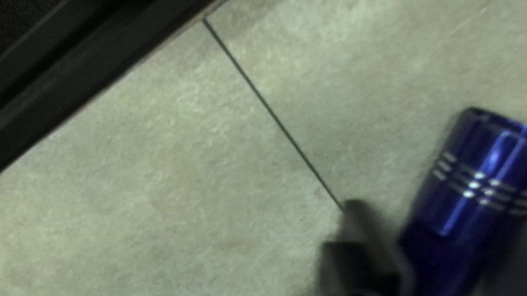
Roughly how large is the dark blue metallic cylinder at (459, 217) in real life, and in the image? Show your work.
True span ≈ 4.6 cm
Opposite edges: (413, 288), (521, 123)
Apparent span = √((521 − 413)² + (288 − 123)²) = 197 px
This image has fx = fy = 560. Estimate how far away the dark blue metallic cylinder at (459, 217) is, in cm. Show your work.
Distance from the camera = focal length × true span ÷ apparent span = 560 × 4.6 ÷ 197 = 13.1 cm
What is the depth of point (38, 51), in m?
0.134
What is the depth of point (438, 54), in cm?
13.6
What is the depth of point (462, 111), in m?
0.143
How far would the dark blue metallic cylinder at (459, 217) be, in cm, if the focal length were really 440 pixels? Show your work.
Distance from the camera = focal length × true span ÷ apparent span = 440 × 4.6 ÷ 197 = 10.3 cm
